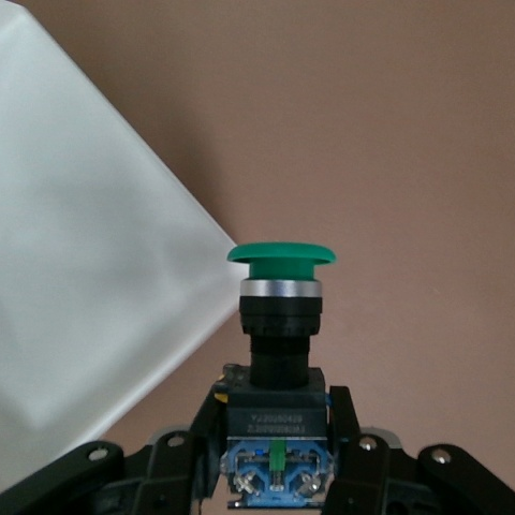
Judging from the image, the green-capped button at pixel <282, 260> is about 4 centimetres long.
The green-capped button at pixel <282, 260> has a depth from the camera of 13 centimetres.
